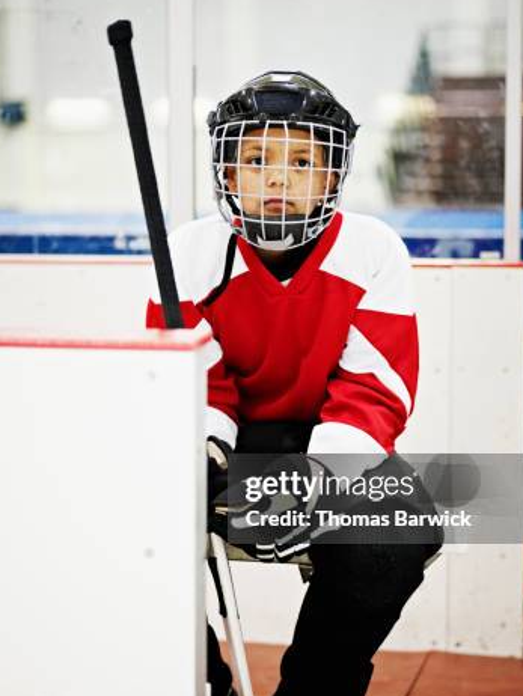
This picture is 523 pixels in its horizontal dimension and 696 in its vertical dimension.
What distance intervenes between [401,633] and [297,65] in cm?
156

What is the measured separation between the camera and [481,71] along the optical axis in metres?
3.17

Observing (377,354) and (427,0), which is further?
(427,0)

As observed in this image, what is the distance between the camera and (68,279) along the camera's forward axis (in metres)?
3.01

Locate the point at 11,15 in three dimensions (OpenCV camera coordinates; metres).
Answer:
(-0.69, -0.91, 3.39)

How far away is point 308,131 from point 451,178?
1.47m

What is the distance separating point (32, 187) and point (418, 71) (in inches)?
45.6

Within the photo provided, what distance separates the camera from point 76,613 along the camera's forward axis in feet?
4.83

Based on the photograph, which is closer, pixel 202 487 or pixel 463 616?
pixel 202 487

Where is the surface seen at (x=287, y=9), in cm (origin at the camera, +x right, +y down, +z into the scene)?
(7, -94, 344)

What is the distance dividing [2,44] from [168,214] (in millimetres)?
772

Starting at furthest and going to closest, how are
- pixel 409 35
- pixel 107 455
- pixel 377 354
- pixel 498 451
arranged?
pixel 409 35
pixel 498 451
pixel 377 354
pixel 107 455

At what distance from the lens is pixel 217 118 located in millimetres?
1846

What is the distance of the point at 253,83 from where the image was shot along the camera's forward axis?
1857 mm

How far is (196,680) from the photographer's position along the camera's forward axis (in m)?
1.46

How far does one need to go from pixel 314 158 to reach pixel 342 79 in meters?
1.68

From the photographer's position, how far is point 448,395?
2.89 m

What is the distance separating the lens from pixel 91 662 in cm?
147

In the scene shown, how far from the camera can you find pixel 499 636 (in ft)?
9.63

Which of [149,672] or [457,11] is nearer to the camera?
[149,672]

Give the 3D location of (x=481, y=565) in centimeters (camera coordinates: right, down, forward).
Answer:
(52, 51, 293)

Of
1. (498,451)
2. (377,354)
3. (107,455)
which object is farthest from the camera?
(498,451)

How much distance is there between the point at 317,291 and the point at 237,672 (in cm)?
58
